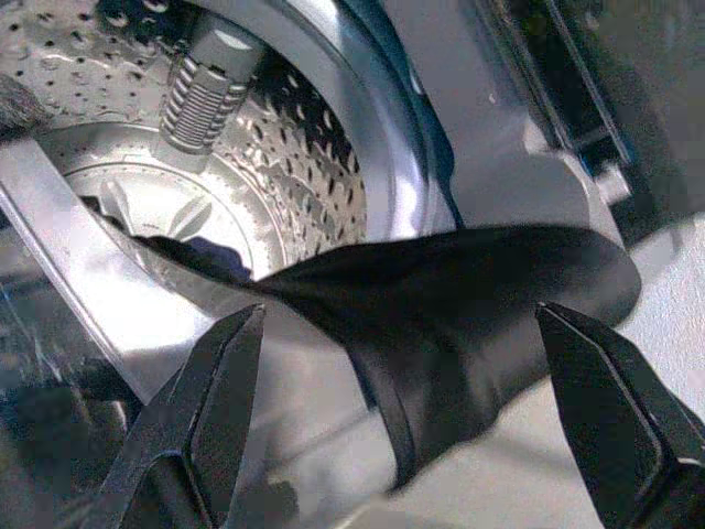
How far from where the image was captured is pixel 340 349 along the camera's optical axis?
0.447 ft

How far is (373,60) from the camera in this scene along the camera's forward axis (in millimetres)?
386

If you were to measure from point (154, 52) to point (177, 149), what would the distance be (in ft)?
0.47

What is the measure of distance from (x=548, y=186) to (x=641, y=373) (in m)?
0.18

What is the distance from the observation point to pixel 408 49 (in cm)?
32.6

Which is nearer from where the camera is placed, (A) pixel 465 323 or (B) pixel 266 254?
(A) pixel 465 323

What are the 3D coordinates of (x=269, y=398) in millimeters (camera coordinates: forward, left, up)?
(122, 23, -38)

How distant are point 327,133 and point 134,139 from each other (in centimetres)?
27.3

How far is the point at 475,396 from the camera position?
13.7 cm

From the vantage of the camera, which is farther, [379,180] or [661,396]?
[379,180]

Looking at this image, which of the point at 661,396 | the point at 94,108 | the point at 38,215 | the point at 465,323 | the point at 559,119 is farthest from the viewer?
the point at 94,108

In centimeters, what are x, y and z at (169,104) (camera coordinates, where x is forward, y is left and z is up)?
(52.4, 21.8, 18.4)

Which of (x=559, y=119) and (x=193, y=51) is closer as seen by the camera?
(x=559, y=119)

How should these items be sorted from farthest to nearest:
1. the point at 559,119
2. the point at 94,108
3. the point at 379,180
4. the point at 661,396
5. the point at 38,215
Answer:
the point at 94,108 → the point at 379,180 → the point at 559,119 → the point at 38,215 → the point at 661,396

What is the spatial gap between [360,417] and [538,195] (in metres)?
0.18

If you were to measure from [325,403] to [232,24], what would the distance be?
42.8cm

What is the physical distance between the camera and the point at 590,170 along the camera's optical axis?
0.787 feet

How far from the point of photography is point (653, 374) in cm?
8.0

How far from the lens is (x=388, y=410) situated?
5.02 inches

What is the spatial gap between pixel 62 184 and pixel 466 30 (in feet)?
0.83

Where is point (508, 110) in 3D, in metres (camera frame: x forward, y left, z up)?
(0.267, -0.093, 0.089)

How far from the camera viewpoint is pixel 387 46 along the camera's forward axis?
14.59 inches

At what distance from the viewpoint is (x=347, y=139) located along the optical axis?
1.451ft
